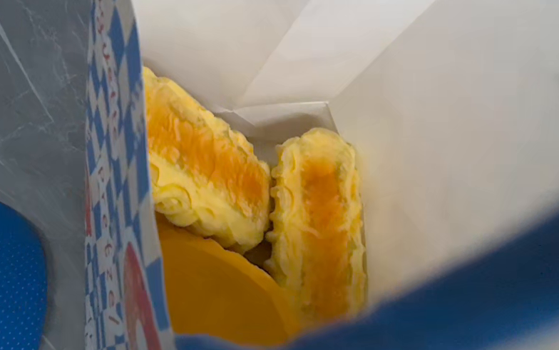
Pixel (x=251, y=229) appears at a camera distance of 30.5 cm.
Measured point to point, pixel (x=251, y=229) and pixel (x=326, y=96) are 10.8 cm apart.
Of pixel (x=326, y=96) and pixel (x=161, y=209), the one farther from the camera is pixel (x=326, y=96).
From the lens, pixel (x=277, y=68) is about 31.4 cm away.
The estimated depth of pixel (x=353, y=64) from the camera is 31.2 cm.
